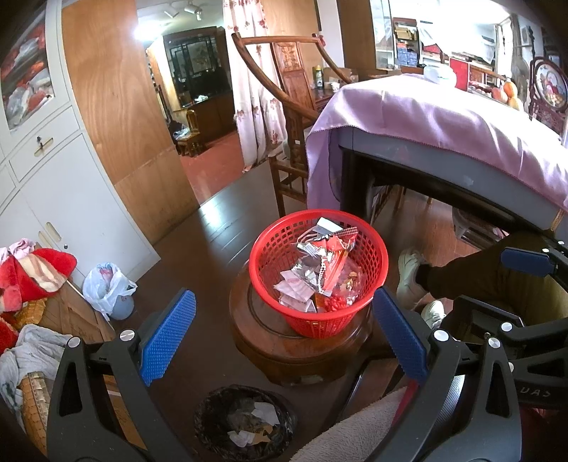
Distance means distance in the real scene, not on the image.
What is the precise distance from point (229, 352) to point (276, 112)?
1911 millimetres

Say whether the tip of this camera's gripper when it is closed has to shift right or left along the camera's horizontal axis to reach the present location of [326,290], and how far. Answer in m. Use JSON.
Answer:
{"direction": "right", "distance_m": 0.060}

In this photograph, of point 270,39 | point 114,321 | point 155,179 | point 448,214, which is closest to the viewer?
point 270,39

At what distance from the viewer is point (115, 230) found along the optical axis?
0.86m

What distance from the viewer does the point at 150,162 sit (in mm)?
1212

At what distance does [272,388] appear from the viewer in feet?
2.04

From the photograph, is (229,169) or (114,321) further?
(229,169)

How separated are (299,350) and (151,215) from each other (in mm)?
1383

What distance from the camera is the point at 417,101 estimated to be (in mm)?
250

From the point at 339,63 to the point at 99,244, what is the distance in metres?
3.00

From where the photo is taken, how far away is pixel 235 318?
44.2 centimetres

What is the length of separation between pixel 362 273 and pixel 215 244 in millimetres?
1015

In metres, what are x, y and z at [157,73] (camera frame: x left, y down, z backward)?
(2.141, -2.597, -2.546)

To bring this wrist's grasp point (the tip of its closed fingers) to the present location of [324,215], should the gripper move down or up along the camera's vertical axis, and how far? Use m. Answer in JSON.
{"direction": "up", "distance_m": 0.056}

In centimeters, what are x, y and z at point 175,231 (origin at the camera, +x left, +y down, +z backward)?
(73.7, 2.8, -135.9)

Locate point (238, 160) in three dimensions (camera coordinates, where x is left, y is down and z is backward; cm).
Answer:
(48.9, -71.3, -223.8)

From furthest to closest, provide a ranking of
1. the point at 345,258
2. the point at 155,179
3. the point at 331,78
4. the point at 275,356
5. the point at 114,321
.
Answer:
the point at 331,78
the point at 155,179
the point at 114,321
the point at 275,356
the point at 345,258

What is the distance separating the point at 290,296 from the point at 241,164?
6.613 feet

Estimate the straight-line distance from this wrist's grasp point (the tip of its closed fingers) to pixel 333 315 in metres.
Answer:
0.15

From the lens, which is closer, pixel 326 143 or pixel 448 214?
pixel 326 143

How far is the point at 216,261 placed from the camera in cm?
111.1

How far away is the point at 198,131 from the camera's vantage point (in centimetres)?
282.6

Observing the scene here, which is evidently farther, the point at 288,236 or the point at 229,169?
the point at 229,169

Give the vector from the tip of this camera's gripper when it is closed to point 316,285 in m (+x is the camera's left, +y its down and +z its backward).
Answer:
(-0.046, 0.047, -0.167)

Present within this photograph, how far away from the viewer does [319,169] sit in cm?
42.9

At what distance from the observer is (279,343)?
1.290 ft

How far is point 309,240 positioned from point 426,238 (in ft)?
3.35
